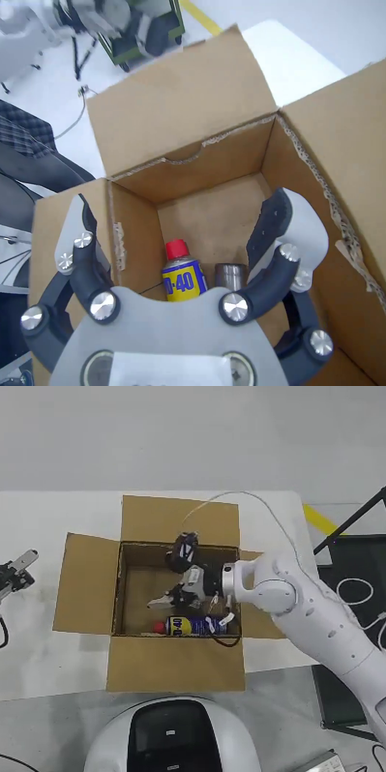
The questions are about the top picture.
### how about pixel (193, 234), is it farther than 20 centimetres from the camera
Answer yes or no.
yes

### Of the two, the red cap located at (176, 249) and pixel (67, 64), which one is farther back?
pixel (67, 64)

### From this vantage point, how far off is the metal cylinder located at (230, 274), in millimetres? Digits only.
261

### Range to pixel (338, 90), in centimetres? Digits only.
17.9

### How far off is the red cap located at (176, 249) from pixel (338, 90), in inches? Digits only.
11.3

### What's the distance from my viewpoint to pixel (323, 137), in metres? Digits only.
0.175

